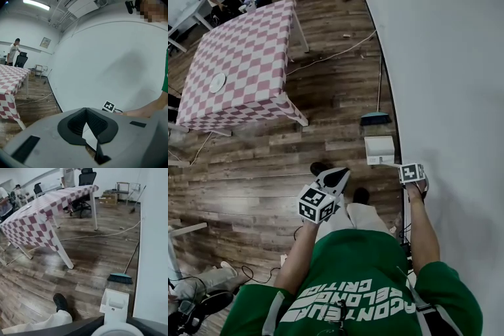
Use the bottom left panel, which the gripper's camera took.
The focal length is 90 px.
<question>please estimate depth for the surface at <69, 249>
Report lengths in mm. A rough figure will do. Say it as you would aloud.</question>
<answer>One thousand four hundred fifty-four millimetres</answer>
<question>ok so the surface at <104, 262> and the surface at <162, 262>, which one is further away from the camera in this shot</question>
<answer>The surface at <104, 262></answer>
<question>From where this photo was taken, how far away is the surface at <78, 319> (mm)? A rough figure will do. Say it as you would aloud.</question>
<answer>Seven hundred three millimetres</answer>
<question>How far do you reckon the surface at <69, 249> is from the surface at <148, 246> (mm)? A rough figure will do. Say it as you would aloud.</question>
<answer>One thousand one hundred thirty-seven millimetres</answer>
